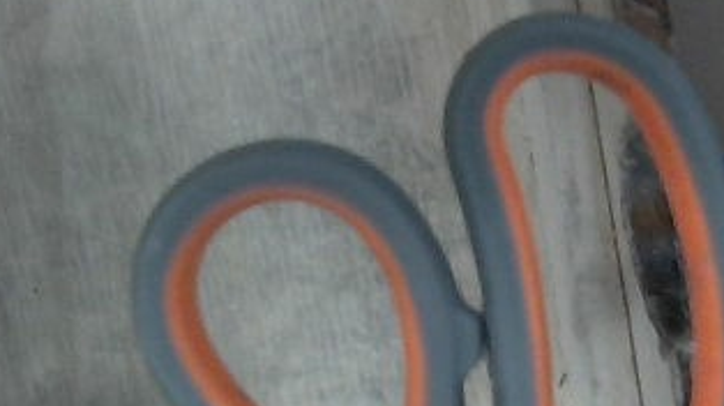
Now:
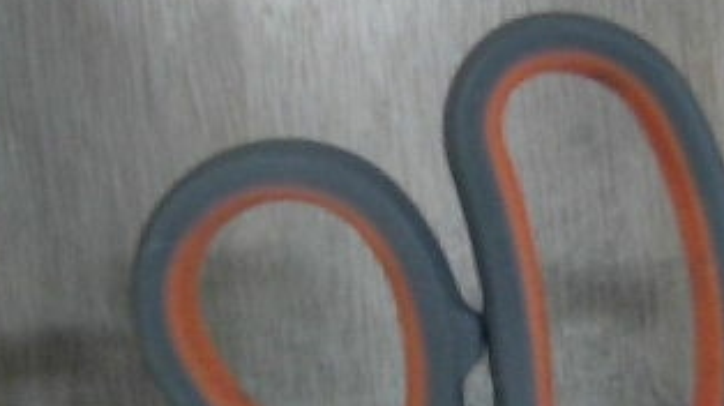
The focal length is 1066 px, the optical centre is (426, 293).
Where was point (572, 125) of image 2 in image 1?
out of view
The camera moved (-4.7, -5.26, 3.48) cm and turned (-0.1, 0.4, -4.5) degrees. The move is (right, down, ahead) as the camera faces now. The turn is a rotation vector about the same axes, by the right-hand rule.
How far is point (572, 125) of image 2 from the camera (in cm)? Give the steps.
Same point in image 1: out of view, so can't triangulate
Depth by eye: about 20.4 cm
